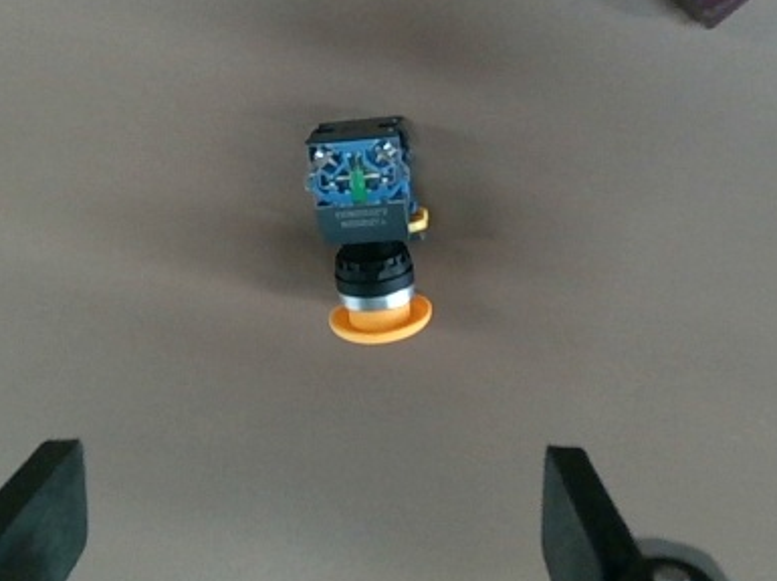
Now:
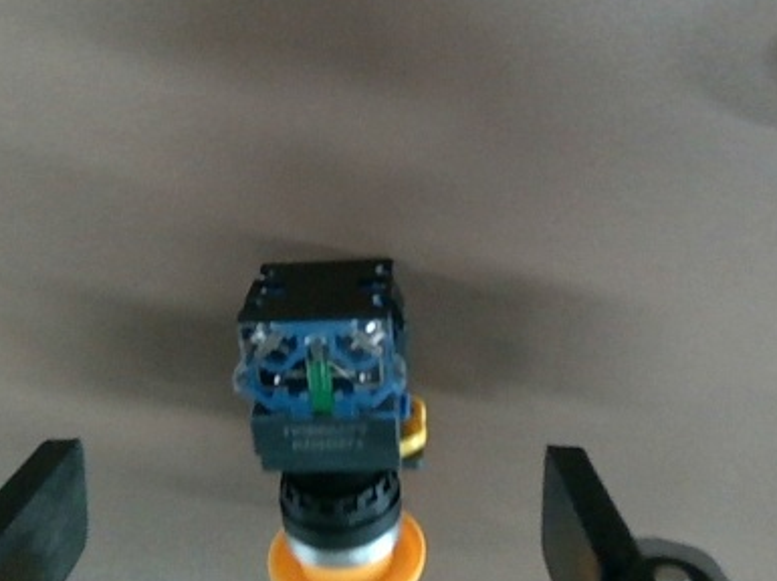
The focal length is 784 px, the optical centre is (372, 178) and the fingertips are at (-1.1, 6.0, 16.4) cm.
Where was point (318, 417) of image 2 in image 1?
[357, 205]
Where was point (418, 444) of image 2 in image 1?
[421, 227]
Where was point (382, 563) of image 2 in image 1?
[402, 310]
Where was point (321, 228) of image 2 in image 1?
[355, 99]
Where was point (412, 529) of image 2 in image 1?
[423, 300]
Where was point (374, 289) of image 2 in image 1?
[389, 128]
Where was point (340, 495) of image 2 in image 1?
[372, 260]
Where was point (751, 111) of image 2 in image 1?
[624, 5]
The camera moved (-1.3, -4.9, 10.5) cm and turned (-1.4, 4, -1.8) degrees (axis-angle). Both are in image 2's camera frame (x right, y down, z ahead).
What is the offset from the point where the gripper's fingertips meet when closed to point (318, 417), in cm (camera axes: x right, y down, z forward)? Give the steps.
In image 1: (357, 205)
Lens distortion: small
Corrected for the turn = (357, 205) rotated by (1.4, -4, 1.8) degrees = (302, 185)
Disparity in y = 185 - 417 = -232 px
Pixels from centre = 185 - 178 = 7 px
Depth = (focal length * move down - pixels from centre * move ahead) / disparity = (784 * (-4.9) - 7 * 10.5) / (-232) = (-3841.6 - 73.5) / (-232) = -3915.1 / (-232) = 16.9 cm
Right of the camera = (x - centre x) * depth / focal length = (318 - 372) * 16.9 / 784 = -1.2 cm
Down from the camera = (y - centre y) * depth / focal length = (417 - 178) * 16.9 / 784 = 5.2 cm
Offset = (right, down, depth) - fingertips = (-1.2, 5.2, 16.9) - (-1.1, 6.0, 16.4) = (-0.1, -0.8, 0.5) cm
Would closing now pinch that exact spot? maybe
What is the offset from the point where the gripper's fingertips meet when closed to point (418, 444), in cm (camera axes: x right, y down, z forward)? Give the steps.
In image 1: (421, 227)
Lens distortion: small
Corrected for the turn = (421, 227) rotated by (1.4, -4, 1.8) degrees = (365, 208)
Disparity in y = 208 - 444 = -236 px
Pixels from centre = 208 - 178 = 30 px
Depth = (focal length * move down - pixels from centre * move ahead) / disparity = (784 * (-4.9) - 30 * 10.5) / (-236) = (-3841.6 - 315) / (-236) = -4156.6 / (-236) = 17.6 cm
Right of the camera = (x - centre x) * depth / focal length = (418 - 372) * 17.6 / 784 = 1.0 cm
Down from the camera = (y - centre y) * depth / focal length = (444 - 178) * 17.6 / 784 = 6.0 cm
Offset = (right, down, depth) - fingertips = (1.0, 6.0, 17.6) - (-1.1, 6.0, 16.4) = (2.1, 0.0, 1.2) cm
Would closing now pinch that exact spot? maybe
